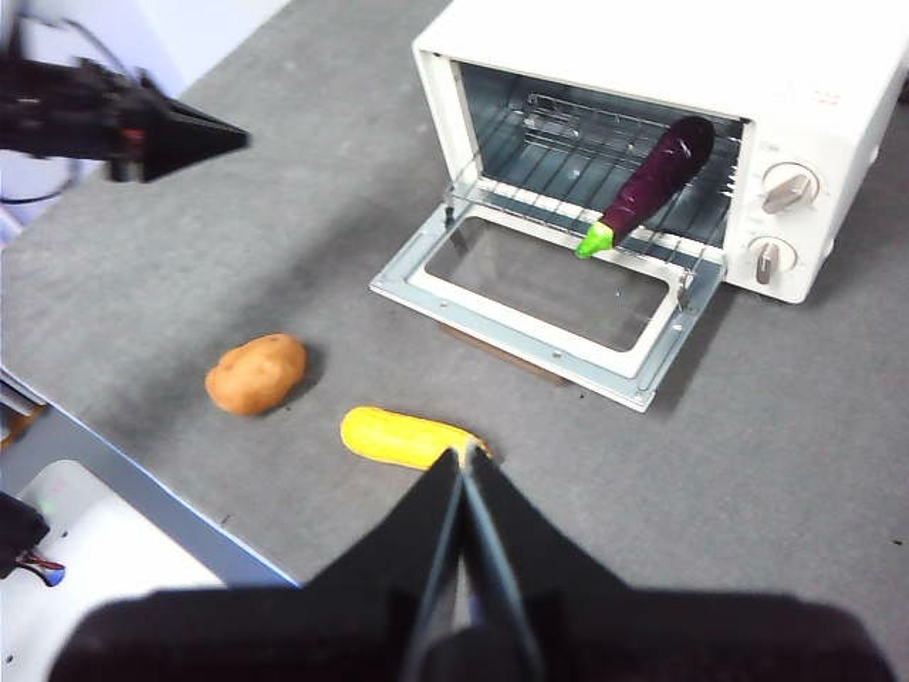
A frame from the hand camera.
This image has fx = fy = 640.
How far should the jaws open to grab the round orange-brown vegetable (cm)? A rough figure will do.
About 6 cm

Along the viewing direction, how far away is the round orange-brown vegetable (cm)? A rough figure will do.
About 58 cm

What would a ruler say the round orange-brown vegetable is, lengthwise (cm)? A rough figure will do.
About 9 cm

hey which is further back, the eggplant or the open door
The open door

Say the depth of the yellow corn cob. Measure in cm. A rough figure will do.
About 53 cm

